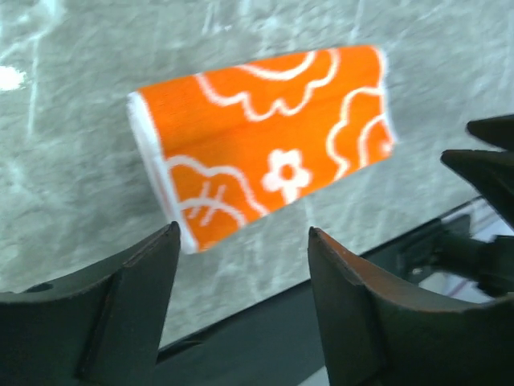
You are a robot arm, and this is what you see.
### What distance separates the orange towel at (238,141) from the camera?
254 millimetres from the camera.

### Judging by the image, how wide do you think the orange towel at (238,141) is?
About 122 millimetres.

